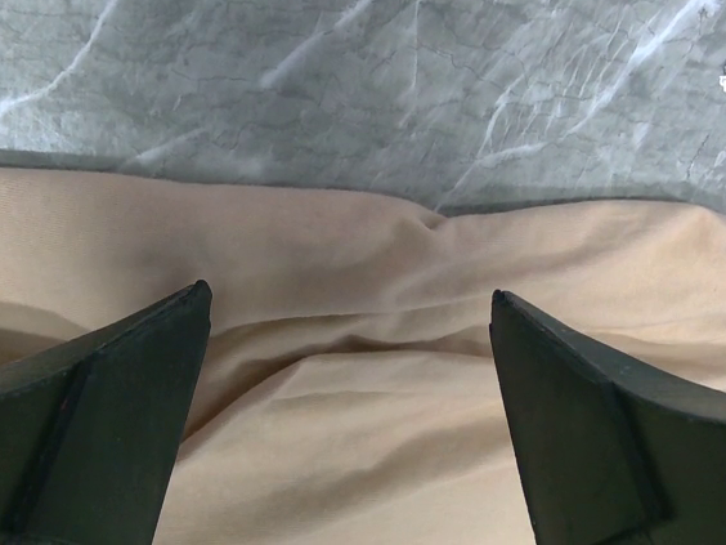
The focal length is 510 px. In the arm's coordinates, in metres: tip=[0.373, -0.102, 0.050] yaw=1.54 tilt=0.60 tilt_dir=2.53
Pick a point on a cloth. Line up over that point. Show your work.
Cloth: pixel (345, 416)
Where the gripper would land: (320, 256)
Gap right in the image: about 0.012 m
Gap up in the image: about -0.083 m
Image right, in the arm's axes = (cos(yaw), sin(yaw)) = (cos(1.54), sin(1.54)) = (0.031, 1.000)
Image up, in the arm's axes = (-sin(yaw), cos(yaw)) = (-1.000, 0.031)
Move = gap right * image right + gap up * image up = 0.012 * (0.031, 1.000) + (-0.083) * (-1.000, 0.031) = (0.083, 0.009) m
New position = tip + move = (0.373, -0.102) + (0.083, 0.009) = (0.456, -0.093) m
Length of the move = sqrt(0.083^2 + 0.009^2) = 0.083 m
Lined up to begin with (within 0.02 m)? 0.083 >= 0.02, so no
